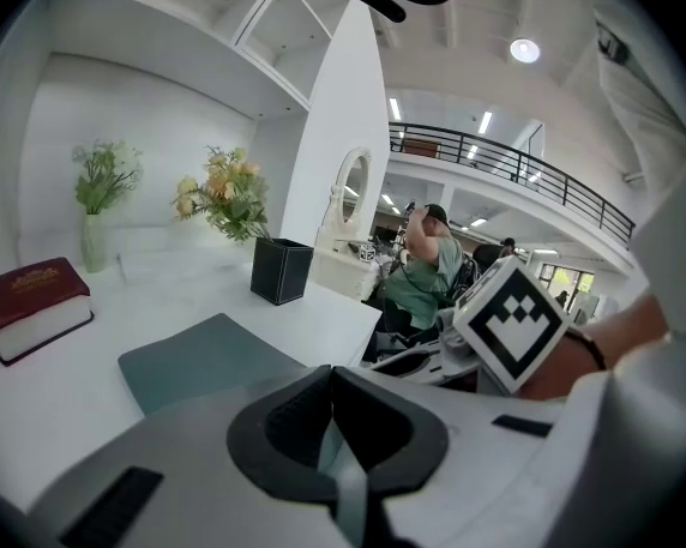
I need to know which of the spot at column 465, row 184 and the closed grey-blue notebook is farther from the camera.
The spot at column 465, row 184
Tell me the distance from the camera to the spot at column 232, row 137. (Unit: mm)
474 millimetres
